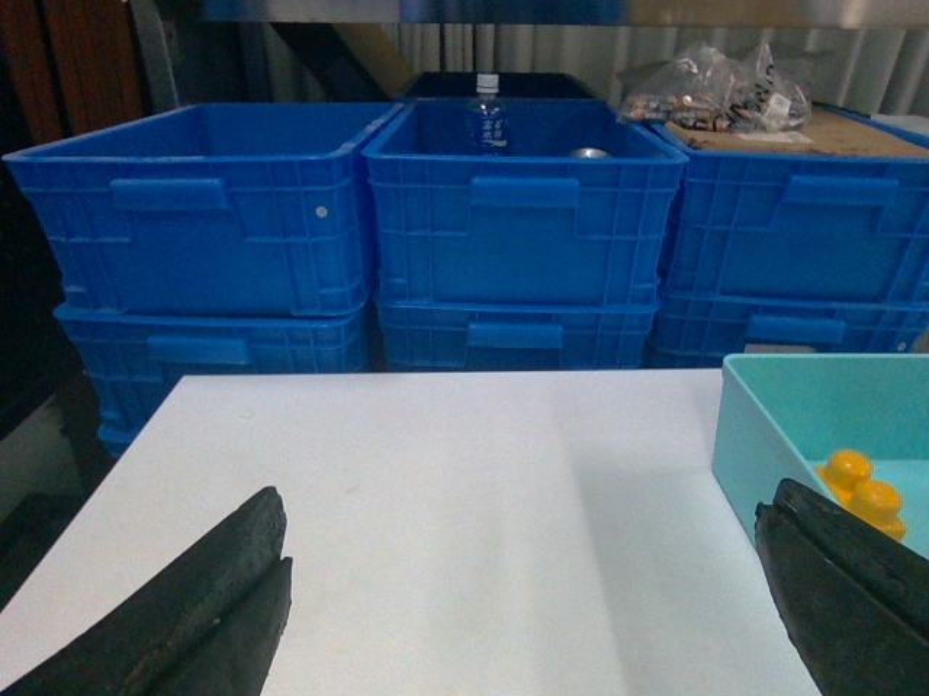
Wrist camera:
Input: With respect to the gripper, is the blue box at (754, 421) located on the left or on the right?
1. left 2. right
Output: 2
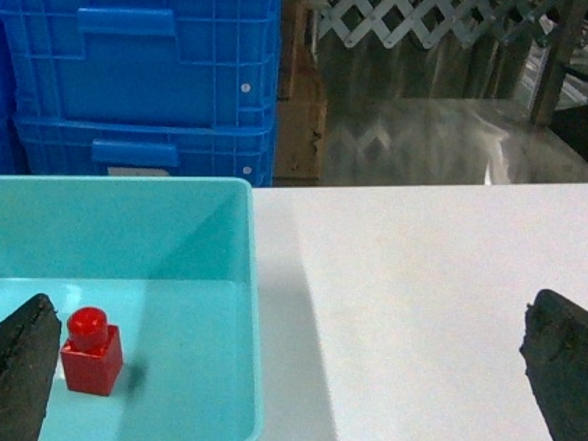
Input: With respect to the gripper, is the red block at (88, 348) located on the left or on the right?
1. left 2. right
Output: 1
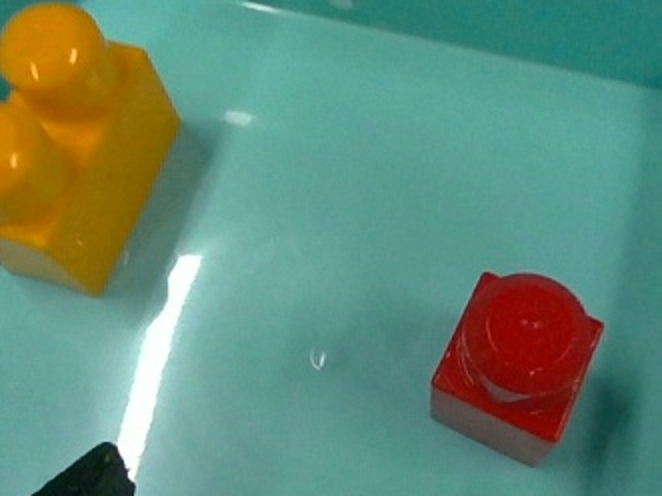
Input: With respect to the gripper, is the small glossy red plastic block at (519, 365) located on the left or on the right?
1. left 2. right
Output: 2
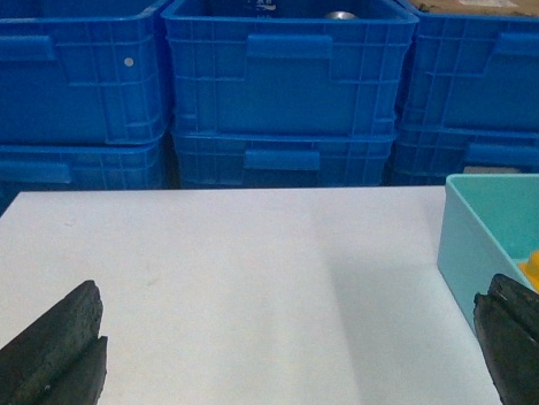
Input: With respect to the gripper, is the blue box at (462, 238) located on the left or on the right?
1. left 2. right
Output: 2
